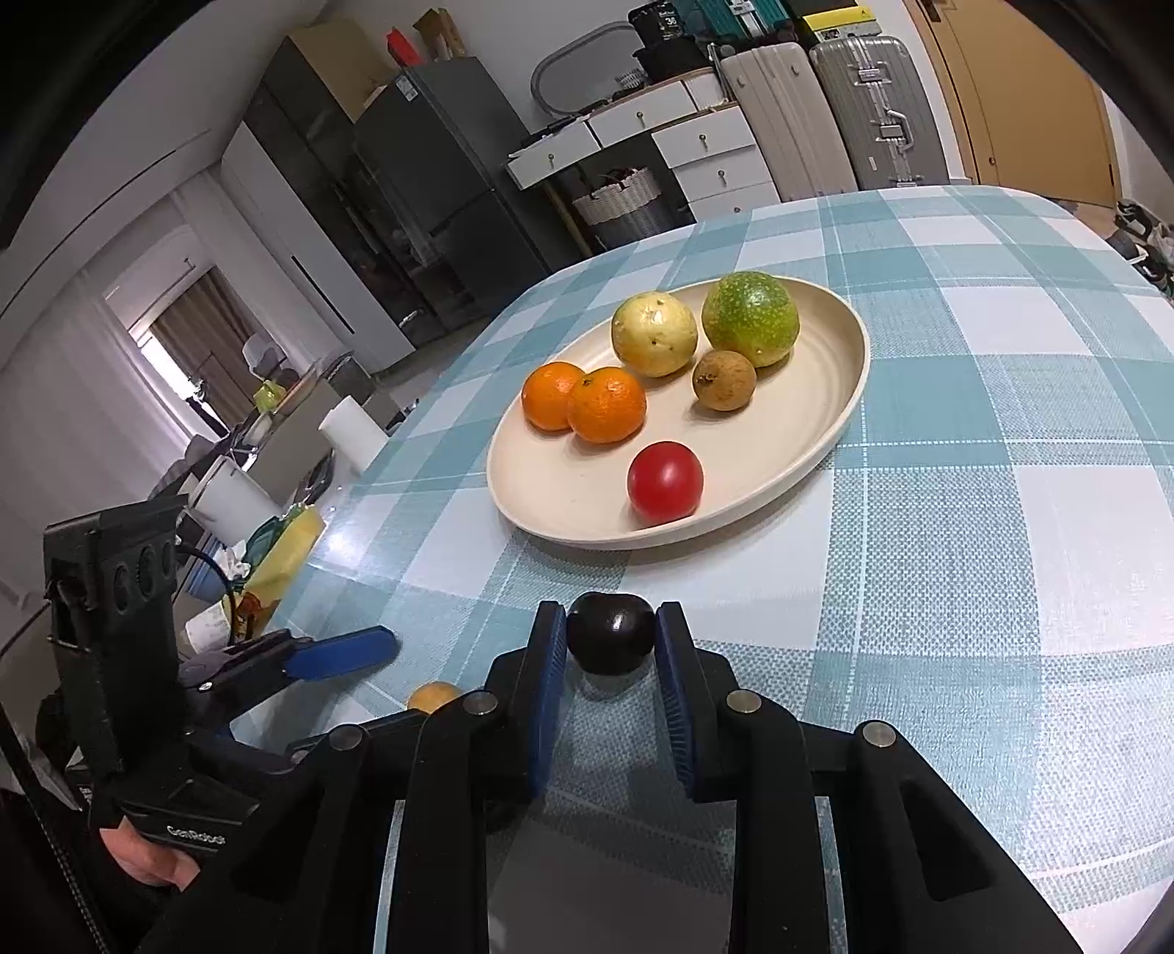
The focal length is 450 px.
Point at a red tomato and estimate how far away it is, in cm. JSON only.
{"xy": [666, 478], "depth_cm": 15.8}
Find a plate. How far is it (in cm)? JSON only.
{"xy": [556, 485], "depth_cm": 22.6}
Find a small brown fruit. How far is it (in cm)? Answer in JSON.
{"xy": [723, 379], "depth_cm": 18.3}
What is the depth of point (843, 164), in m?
1.008
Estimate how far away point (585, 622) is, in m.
0.123
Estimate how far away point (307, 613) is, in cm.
29.1
